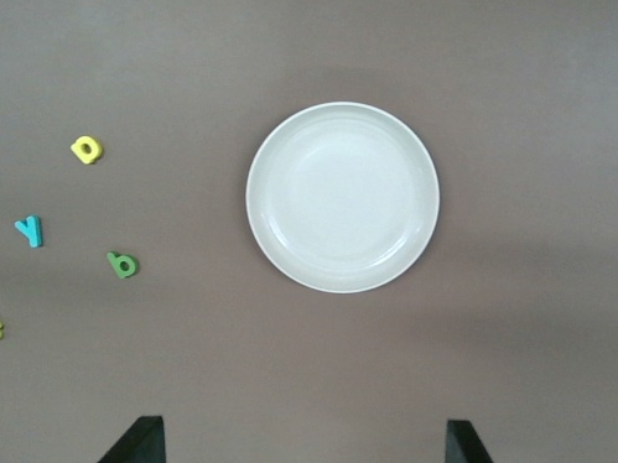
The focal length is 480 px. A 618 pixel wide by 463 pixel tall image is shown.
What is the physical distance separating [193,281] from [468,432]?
18.00 inches

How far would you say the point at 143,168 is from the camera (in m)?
0.529

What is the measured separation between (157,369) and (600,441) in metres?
0.550

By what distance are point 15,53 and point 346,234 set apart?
1.264ft

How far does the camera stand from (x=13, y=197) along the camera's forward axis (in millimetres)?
548

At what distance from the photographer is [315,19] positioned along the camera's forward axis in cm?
48.2

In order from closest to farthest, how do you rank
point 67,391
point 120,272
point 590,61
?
point 590,61 < point 120,272 < point 67,391

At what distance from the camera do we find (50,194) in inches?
21.41

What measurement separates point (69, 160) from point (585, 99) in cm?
54.4

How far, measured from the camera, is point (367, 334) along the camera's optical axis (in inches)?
21.62

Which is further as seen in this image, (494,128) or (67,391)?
(67,391)

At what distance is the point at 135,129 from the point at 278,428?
0.386 meters

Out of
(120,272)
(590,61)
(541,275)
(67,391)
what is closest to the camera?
(590,61)

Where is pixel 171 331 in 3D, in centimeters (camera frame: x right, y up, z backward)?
(-16.1, -11.8, -56.8)

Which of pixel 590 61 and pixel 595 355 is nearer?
pixel 590 61

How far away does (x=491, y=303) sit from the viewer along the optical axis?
0.529 m

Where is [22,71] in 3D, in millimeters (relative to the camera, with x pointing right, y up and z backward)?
(-293, 164, -517)

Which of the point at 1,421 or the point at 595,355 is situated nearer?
the point at 595,355

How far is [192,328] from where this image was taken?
565 millimetres

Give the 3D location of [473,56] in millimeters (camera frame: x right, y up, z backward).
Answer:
(165, 175, -477)

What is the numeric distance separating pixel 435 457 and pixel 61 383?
1.547 ft

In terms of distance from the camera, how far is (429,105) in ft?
1.609

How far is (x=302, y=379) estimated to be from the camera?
0.568 meters
